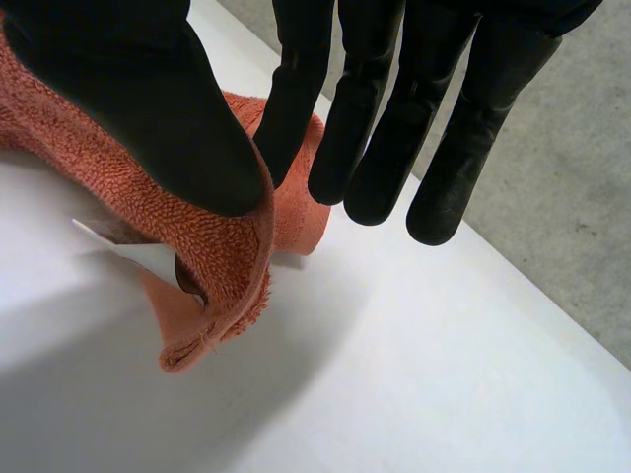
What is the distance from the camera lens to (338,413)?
0.776 ft

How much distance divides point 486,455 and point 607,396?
0.271 metres

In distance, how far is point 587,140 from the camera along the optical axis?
53.4 cm

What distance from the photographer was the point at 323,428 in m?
0.225

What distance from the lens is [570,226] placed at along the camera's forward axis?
0.565 metres

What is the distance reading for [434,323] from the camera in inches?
13.53

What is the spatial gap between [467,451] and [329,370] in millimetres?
115

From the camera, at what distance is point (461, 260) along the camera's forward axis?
0.474m

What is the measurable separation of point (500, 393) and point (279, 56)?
0.640 m

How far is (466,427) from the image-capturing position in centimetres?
28.2

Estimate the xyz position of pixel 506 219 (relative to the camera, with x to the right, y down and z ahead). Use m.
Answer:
(0.303, -0.022, 0.603)

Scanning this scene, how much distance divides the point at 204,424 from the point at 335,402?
8.5cm

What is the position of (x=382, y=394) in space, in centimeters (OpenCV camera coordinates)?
(4.8, 11.0, 26.3)

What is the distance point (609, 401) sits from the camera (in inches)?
16.93

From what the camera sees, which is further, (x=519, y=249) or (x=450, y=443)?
(x=519, y=249)

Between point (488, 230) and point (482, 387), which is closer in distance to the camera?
point (482, 387)
